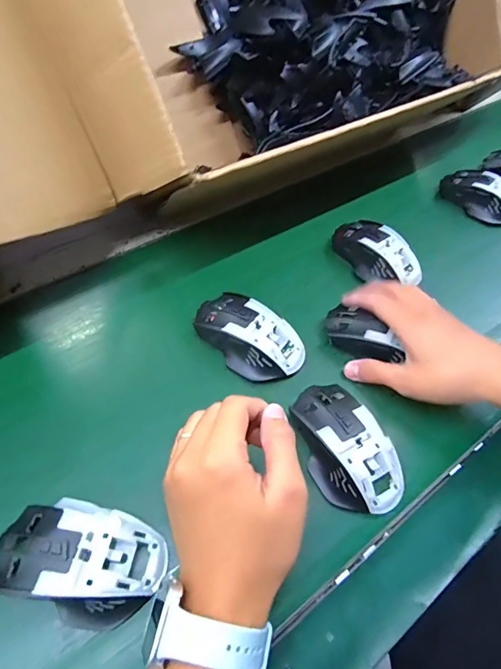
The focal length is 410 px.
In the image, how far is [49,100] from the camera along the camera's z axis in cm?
37.9

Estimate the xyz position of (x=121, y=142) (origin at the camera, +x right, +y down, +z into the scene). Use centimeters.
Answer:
(-13.4, -19.8, 42.2)

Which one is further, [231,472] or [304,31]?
[304,31]

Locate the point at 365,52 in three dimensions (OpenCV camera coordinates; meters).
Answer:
(0.158, -0.388, 0.563)

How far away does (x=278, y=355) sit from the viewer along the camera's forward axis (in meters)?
0.388

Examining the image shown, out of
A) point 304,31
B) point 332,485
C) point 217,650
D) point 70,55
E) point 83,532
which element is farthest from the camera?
point 304,31

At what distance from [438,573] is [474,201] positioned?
0.472 meters

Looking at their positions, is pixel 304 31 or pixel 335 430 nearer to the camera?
pixel 335 430

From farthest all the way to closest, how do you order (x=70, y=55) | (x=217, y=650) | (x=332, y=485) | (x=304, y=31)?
(x=304, y=31) > (x=70, y=55) > (x=332, y=485) > (x=217, y=650)

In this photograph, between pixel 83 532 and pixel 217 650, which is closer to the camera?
pixel 217 650

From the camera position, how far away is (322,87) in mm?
542

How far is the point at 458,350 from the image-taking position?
342mm

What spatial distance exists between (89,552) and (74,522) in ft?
0.077

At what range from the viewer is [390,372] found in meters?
0.372

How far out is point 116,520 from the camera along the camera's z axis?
0.965 ft

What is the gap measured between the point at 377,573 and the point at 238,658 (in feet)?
0.454

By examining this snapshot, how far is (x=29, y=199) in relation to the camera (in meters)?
0.338

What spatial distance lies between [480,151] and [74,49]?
78.7 cm

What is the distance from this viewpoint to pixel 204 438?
253 millimetres

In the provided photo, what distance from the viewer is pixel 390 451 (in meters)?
0.342

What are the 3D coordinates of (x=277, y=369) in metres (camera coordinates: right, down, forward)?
(0.026, 0.034, 0.387)

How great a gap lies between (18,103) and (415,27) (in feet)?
1.772

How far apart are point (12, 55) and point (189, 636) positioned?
454 millimetres
